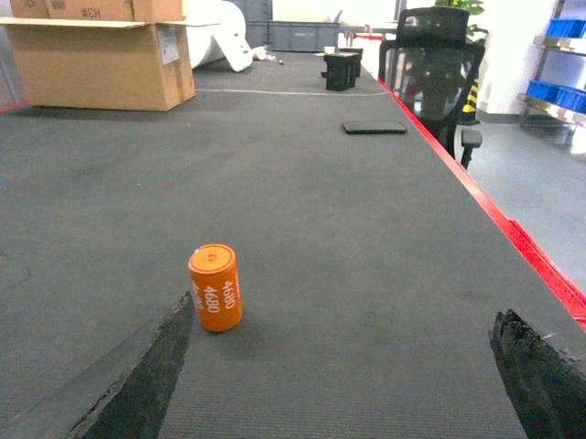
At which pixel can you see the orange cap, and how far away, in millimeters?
(214, 287), 342 millimeters

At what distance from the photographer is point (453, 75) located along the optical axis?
5.713 feet

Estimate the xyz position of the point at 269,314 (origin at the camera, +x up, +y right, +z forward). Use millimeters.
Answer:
(-94, -32, 400)

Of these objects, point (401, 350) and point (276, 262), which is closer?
point (401, 350)

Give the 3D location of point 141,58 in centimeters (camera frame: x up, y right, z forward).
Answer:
(49.2, -45.8, 106.4)

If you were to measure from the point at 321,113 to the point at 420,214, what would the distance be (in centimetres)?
65.8

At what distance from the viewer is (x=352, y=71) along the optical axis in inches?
59.91

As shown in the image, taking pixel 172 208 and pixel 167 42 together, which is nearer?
pixel 172 208

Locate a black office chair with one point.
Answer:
(430, 64)

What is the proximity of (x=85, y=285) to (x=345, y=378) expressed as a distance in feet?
1.050

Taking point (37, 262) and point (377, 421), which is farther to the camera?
point (37, 262)

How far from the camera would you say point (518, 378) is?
0.088 meters

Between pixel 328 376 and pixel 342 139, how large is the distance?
715 millimetres

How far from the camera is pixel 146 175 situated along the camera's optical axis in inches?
28.55

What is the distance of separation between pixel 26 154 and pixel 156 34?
490 millimetres

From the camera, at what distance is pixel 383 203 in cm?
64.1

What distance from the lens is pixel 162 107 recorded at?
3.718 feet

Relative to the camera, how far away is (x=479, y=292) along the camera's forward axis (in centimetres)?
44.0

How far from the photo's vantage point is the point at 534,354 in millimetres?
84
